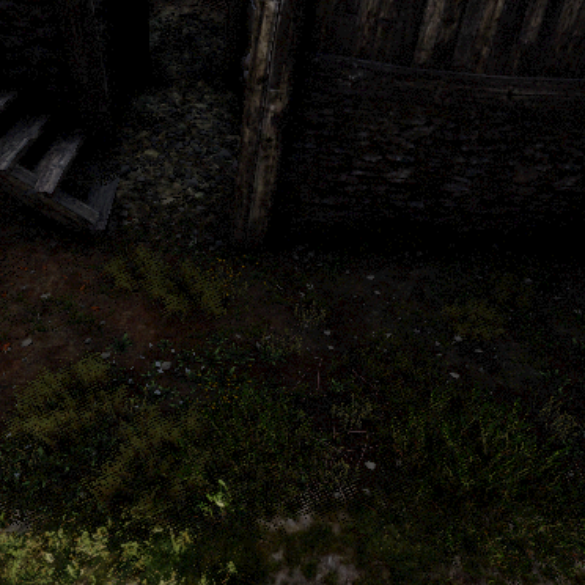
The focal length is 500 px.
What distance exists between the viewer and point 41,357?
5.40 metres

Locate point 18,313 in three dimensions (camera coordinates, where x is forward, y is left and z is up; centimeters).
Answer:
(588, 320, -25)

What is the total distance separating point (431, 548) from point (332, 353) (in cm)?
240

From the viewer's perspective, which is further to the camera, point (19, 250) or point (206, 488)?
point (19, 250)

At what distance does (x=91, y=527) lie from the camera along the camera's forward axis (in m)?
4.01

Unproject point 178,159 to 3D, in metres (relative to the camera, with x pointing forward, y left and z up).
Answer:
(8.48, 1.92, 2.24)

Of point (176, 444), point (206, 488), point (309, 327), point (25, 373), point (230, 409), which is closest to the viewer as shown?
point (206, 488)

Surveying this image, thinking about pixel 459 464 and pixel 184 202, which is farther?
pixel 184 202

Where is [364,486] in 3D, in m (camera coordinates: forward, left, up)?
(4.52, -0.64, -1.74)

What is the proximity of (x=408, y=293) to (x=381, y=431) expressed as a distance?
240 cm

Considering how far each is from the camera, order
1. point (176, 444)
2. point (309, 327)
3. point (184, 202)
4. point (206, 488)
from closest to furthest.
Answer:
point (206, 488)
point (176, 444)
point (309, 327)
point (184, 202)

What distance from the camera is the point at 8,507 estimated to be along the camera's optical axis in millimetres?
4113

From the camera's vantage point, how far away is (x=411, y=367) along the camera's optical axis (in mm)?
5756

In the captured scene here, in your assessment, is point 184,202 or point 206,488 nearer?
point 206,488

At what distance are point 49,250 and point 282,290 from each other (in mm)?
3182

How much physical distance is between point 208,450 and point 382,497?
5.20 ft

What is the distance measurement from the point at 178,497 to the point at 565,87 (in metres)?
6.53

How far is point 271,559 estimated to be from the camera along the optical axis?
12.7ft

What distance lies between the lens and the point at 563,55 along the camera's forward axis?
6209 mm

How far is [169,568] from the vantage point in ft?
12.3

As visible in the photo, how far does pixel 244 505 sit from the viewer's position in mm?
4284

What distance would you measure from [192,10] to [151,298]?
966 centimetres

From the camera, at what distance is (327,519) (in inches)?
165
